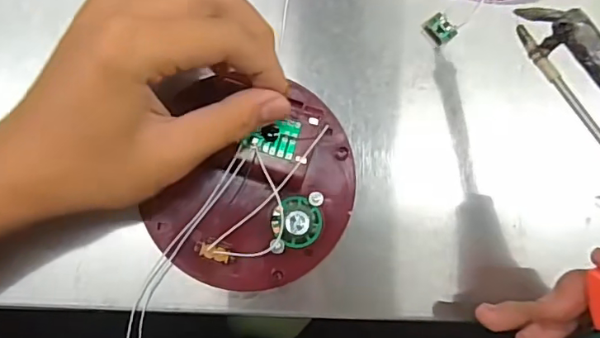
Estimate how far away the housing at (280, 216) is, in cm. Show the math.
Edge pixels: (138, 207), (354, 206)
Real span ≈ 12.1 cm
Span in the image = sqrt((354 - 138)^2 + (207 - 206)^2) = 216 px
Focal length ≈ 510 px
Distance from the camera = focal length * real span / span in the image = 510 * 12.1 / 216 = 28.6 cm
